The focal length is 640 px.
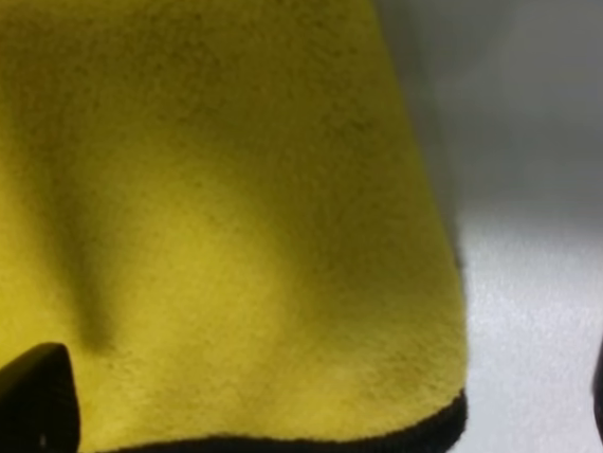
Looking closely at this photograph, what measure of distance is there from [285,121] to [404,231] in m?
0.030

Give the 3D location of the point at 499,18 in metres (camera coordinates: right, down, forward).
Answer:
(0.031, -0.033, 0.101)

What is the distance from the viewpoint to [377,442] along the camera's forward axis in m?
0.138

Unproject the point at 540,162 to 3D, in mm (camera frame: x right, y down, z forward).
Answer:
(41, -11, 110)

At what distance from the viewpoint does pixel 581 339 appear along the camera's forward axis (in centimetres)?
12.4

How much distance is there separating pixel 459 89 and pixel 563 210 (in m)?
0.029

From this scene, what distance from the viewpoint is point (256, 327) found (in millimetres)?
134

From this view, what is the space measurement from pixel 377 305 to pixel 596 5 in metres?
0.064

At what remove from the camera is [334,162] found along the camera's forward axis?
0.116 metres

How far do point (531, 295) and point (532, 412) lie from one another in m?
0.029

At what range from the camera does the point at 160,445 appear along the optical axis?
0.500 ft

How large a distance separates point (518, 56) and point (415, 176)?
1.03 inches

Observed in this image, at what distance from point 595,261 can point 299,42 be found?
6.6cm

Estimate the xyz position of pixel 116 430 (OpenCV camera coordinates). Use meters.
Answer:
(-0.043, 0.047, 0.151)

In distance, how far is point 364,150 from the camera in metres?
0.115

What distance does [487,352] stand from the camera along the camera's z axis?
12.9 cm

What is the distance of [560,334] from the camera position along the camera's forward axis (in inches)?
4.90

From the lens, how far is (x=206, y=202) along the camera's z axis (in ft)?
0.408
